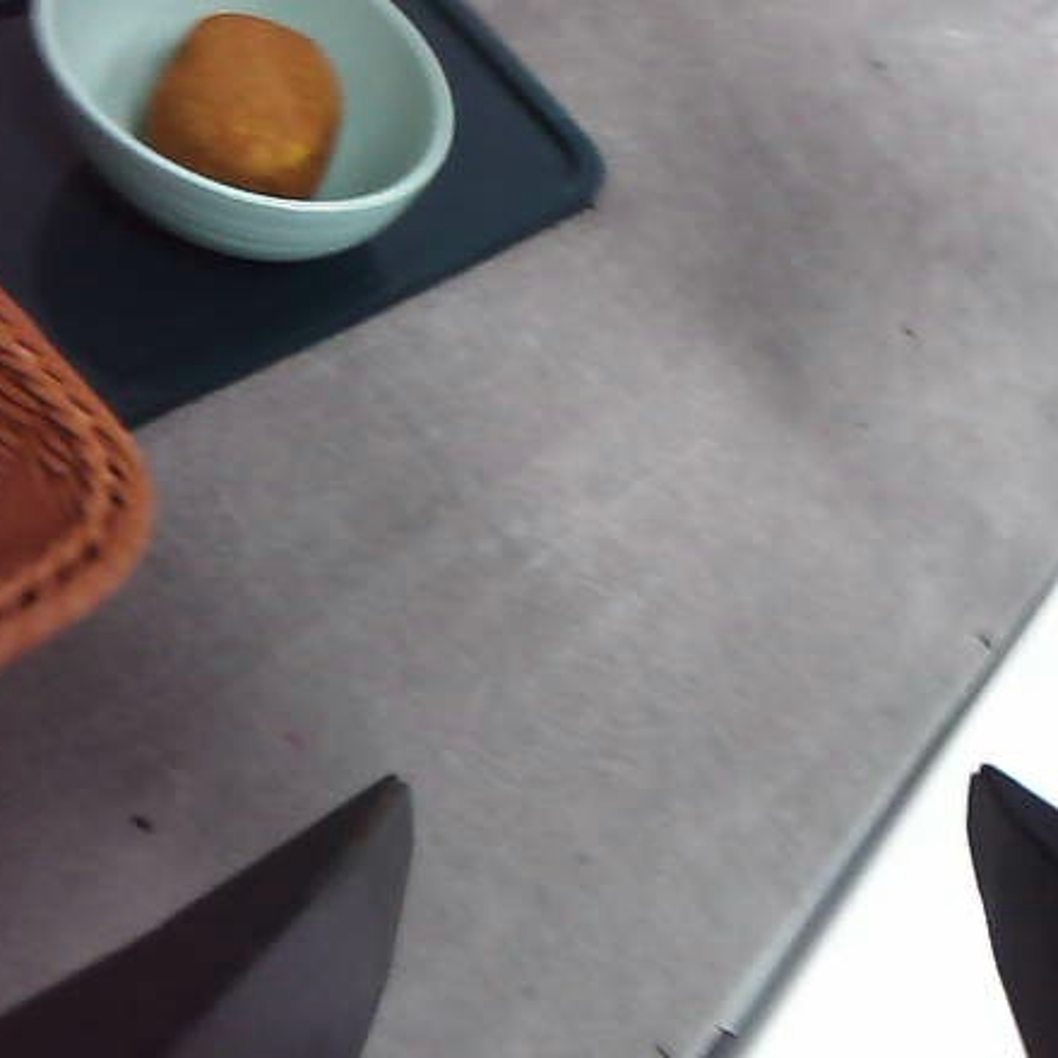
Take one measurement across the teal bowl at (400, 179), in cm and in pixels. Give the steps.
Real span ≈ 11.7 cm
Edge pixels: (68, 111), (453, 111)
Span in the image = 453 - 68 = 385 px
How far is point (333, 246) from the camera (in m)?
0.36
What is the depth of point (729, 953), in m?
0.34
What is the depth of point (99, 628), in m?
0.30
